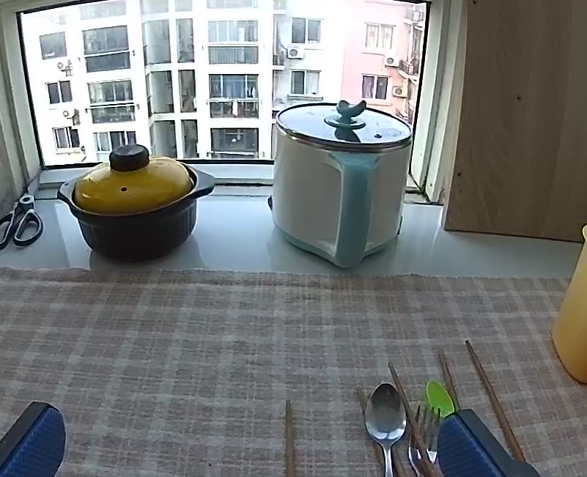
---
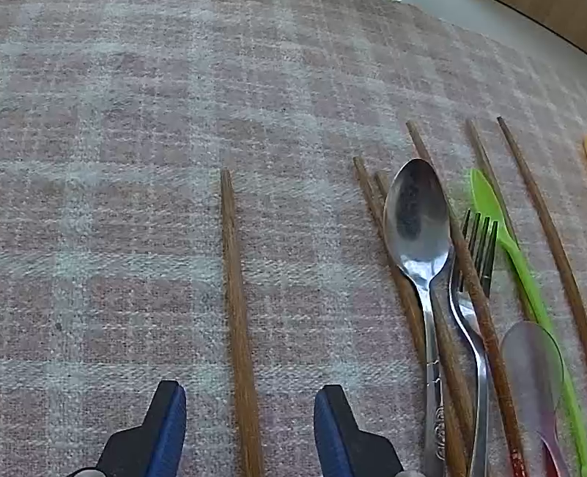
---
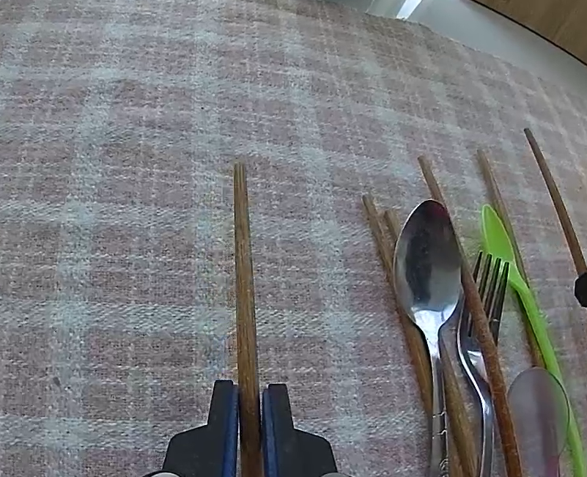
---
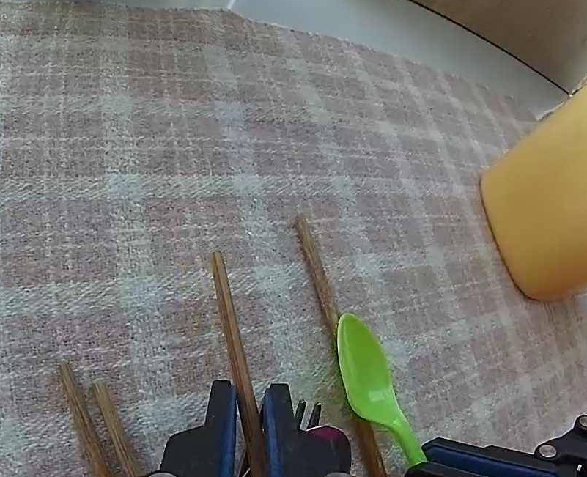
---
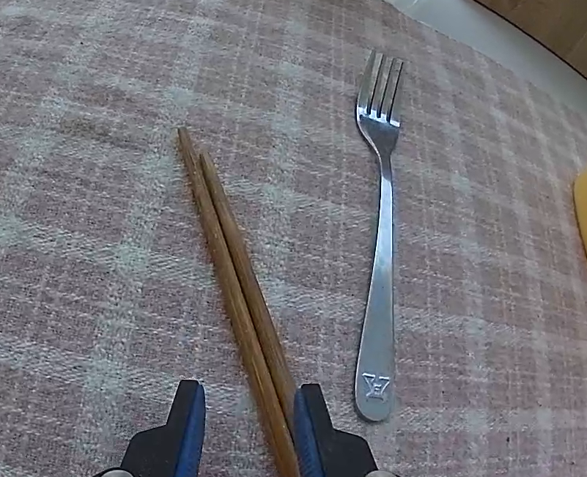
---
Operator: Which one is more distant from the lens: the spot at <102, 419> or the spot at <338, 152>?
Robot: Of the spot at <102, 419> and the spot at <338, 152>, the one sitting further away is the spot at <338, 152>.
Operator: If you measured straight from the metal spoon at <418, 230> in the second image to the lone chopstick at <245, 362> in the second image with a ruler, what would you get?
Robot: The 3D distance between the metal spoon at <418, 230> in the second image and the lone chopstick at <245, 362> in the second image comes to 89 mm.
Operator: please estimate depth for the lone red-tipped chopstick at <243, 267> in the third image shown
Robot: Looking through the camera, the lone red-tipped chopstick at <243, 267> in the third image shown is about 163 mm away.
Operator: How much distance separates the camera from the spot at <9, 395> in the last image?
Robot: The estimated depth of the spot at <9, 395> in the last image from the camera is 110 mm.
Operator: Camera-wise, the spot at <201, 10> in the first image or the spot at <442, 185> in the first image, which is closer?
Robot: Comparing the spot at <201, 10> in the first image with the spot at <442, 185> in the first image, the nearer to the camera is the spot at <201, 10> in the first image.
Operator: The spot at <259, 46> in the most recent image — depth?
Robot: Along the camera's viewing axis, the spot at <259, 46> in the most recent image is 216 mm out.
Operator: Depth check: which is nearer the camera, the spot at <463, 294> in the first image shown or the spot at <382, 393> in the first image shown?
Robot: In the comparison between the spot at <463, 294> in the first image shown and the spot at <382, 393> in the first image shown, the closer to the camera is the spot at <382, 393> in the first image shown.
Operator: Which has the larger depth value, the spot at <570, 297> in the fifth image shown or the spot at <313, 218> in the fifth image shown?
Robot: Of the spot at <570, 297> in the fifth image shown and the spot at <313, 218> in the fifth image shown, the camera is farther from the spot at <570, 297> in the fifth image shown.
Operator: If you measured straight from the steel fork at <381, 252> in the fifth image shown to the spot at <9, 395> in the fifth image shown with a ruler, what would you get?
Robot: The distance from the steel fork at <381, 252> in the fifth image shown to the spot at <9, 395> in the fifth image shown is 145 mm.
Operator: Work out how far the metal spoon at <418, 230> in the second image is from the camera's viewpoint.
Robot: From the lens, the metal spoon at <418, 230> in the second image is about 182 mm away.
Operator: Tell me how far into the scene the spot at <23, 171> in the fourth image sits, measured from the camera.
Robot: As far as I can tell, the spot at <23, 171> in the fourth image is 130 mm from the camera.
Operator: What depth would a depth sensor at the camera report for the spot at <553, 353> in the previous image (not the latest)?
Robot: The camera is separated from the spot at <553, 353> in the previous image (not the latest) by 245 mm.
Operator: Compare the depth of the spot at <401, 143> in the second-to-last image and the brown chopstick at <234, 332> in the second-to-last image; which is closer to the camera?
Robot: Between the spot at <401, 143> in the second-to-last image and the brown chopstick at <234, 332> in the second-to-last image, the one closer to the camera is the brown chopstick at <234, 332> in the second-to-last image.
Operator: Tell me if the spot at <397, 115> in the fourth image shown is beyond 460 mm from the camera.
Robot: no
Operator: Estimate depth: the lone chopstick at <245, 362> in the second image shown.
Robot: In camera coordinates, the lone chopstick at <245, 362> in the second image shown has a depth of 147 mm.
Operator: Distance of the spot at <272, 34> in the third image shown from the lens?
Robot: The camera is separated from the spot at <272, 34> in the third image shown by 240 mm.
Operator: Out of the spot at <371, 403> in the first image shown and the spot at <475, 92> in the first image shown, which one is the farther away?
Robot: Between the spot at <371, 403> in the first image shown and the spot at <475, 92> in the first image shown, the greater distance from the camera belongs to the spot at <475, 92> in the first image shown.
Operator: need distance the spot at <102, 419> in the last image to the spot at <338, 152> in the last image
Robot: A straight line from the spot at <102, 419> in the last image to the spot at <338, 152> in the last image would be 146 mm long.
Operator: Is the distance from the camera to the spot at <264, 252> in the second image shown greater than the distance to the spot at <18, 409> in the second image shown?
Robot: yes
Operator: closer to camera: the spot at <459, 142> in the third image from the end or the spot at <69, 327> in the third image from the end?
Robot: In the depth comparison of the spot at <459, 142> in the third image from the end and the spot at <69, 327> in the third image from the end, the closer one is the spot at <69, 327> in the third image from the end.
